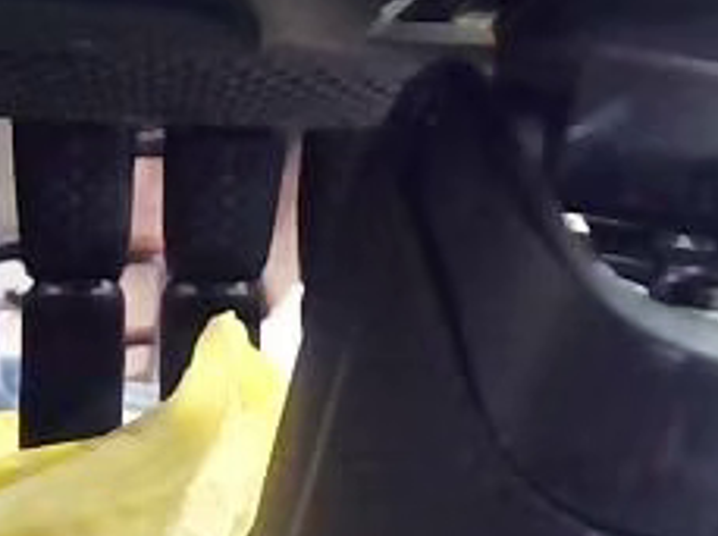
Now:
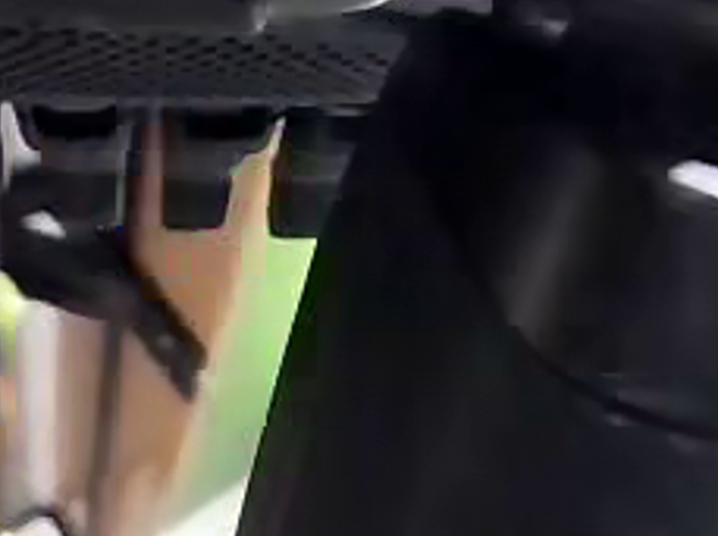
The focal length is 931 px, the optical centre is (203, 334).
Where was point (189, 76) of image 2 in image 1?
on the gripper
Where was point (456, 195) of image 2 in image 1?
on the gripper
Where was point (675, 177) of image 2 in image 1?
moved
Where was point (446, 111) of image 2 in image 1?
on the gripper
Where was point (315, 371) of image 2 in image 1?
on the gripper
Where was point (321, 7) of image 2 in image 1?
on the gripper
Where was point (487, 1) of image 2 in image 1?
on the gripper
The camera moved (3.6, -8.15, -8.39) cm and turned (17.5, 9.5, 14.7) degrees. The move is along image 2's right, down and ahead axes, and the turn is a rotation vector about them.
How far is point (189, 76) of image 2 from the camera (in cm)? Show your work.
Same point in image 1: it moves with the camera, so can't triangulate
Depth ≈ 8.5 cm
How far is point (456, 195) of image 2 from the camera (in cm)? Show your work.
Same point in image 1: it moves with the camera, so can't triangulate
Depth ≈ 5.2 cm
